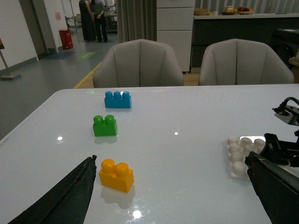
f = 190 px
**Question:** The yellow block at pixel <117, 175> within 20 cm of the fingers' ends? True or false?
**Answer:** false

